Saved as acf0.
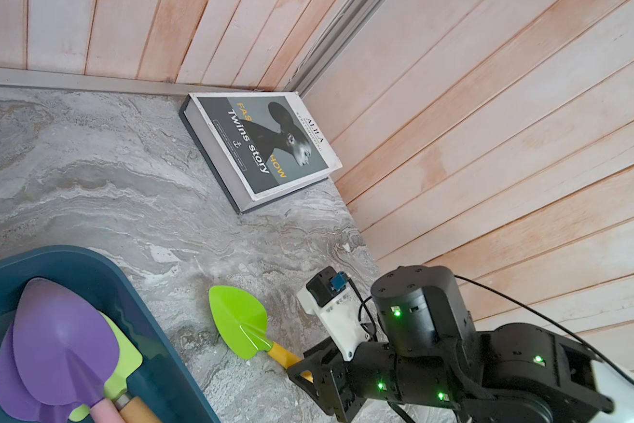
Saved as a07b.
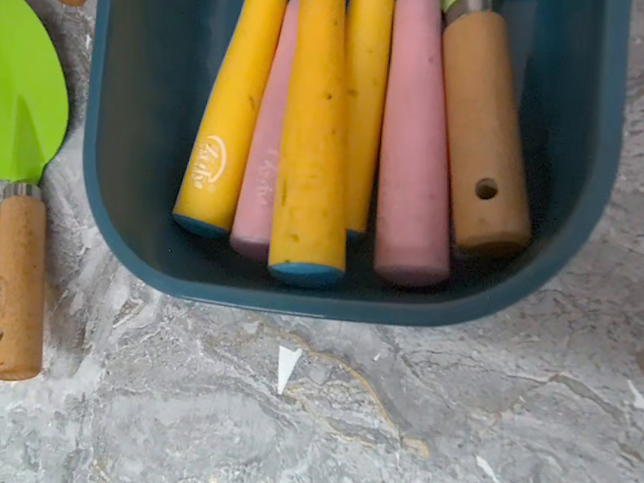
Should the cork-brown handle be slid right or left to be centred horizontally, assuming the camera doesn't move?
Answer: Left.
